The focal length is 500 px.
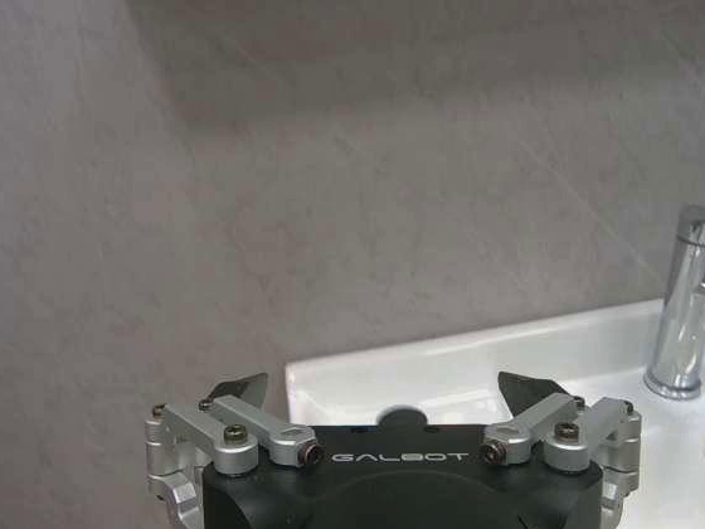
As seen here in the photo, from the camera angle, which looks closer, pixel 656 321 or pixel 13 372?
pixel 13 372

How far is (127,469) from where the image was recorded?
54.3 centimetres

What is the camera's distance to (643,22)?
45.6 centimetres

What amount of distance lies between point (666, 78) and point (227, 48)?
41.5cm

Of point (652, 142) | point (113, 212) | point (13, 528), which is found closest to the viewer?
point (113, 212)

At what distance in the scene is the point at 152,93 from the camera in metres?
0.426

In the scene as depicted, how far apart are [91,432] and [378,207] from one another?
1.257 feet

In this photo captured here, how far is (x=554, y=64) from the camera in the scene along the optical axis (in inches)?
18.02

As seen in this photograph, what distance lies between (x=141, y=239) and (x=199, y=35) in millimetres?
188

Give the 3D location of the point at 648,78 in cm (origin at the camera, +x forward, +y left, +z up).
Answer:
(47.3, -28.6, 17.9)

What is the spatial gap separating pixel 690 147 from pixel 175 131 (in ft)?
1.661

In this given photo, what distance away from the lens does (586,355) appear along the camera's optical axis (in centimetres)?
53.1

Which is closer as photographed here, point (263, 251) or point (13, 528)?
point (263, 251)

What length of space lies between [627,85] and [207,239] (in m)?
0.430

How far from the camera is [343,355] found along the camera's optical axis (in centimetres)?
51.9

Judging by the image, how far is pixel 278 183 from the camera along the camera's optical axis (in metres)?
0.462

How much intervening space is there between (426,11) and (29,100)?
345mm

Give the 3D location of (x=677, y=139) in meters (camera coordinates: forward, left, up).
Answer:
(0.497, -0.330, 0.127)

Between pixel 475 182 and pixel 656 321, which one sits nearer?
pixel 475 182

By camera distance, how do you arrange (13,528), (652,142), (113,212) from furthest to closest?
1. (13,528)
2. (652,142)
3. (113,212)

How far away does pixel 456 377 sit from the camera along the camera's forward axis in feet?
1.668

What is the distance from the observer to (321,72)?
0.436m

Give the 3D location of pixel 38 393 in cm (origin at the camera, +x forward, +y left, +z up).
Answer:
(50.1, 31.8, -13.1)
